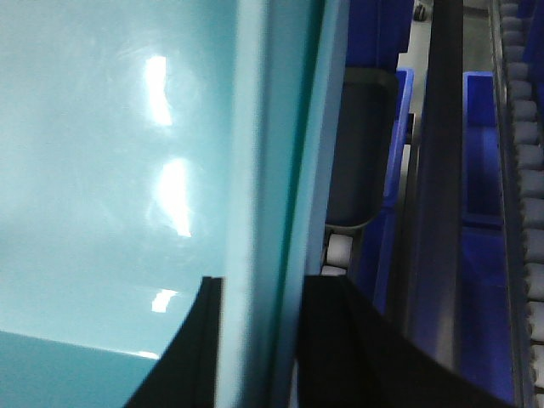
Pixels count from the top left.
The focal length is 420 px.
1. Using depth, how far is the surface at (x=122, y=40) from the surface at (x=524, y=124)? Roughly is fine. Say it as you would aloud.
Forty-five centimetres
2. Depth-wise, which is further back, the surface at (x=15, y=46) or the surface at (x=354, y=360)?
The surface at (x=15, y=46)
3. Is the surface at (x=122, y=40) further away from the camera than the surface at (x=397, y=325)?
No
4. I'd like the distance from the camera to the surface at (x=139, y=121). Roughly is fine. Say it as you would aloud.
Eighteen centimetres
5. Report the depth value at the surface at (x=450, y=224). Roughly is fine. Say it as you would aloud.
Thirty-five centimetres
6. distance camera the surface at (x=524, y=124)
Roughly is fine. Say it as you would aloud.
Forty-seven centimetres
